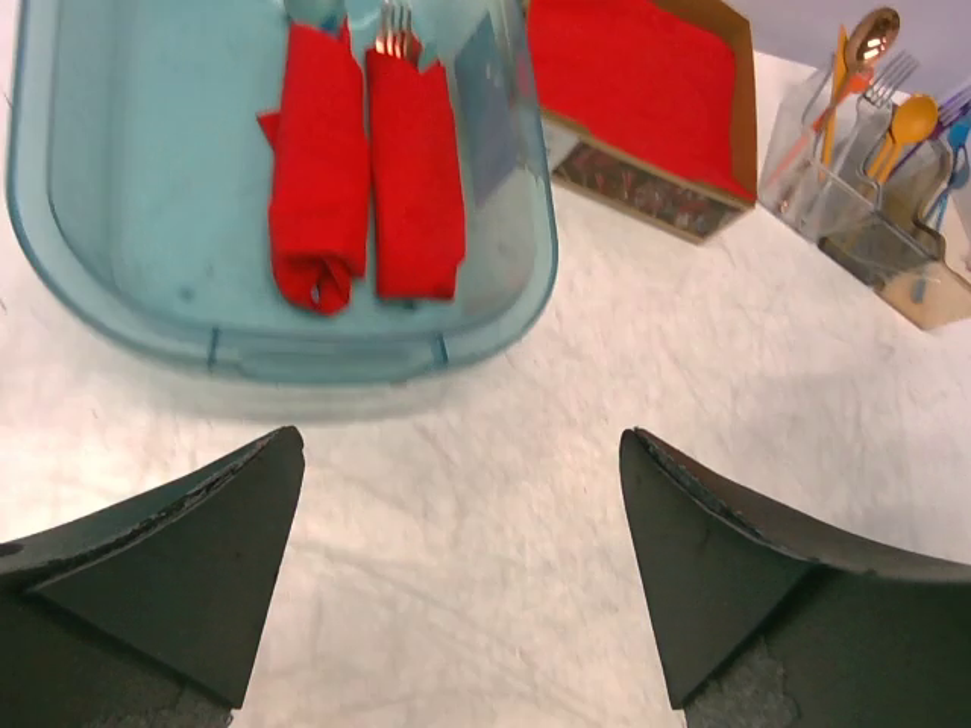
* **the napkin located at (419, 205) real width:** 6cm
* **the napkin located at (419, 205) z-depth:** 37cm
